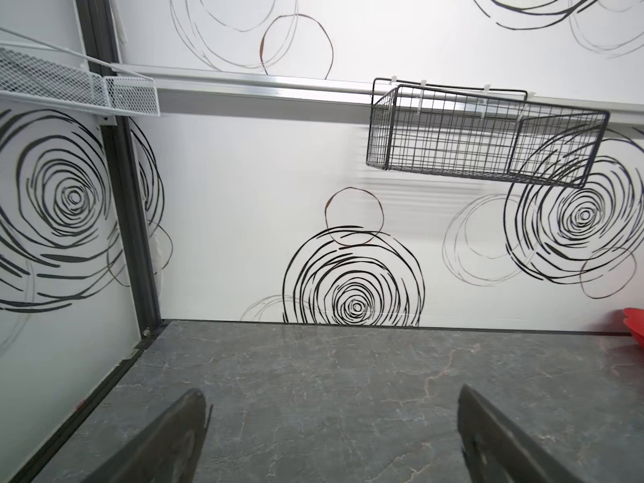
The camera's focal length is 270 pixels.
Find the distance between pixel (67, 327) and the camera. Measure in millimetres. About 412 millimetres.
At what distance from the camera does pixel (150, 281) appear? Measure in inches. Maybe 22.1 inches.
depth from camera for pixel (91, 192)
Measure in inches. Approximately 17.7 inches.
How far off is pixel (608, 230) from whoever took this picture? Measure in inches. I'd say 21.6 inches.
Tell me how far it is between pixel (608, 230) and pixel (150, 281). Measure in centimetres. They're about 96.1 centimetres apart.
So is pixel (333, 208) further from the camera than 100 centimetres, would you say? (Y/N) N
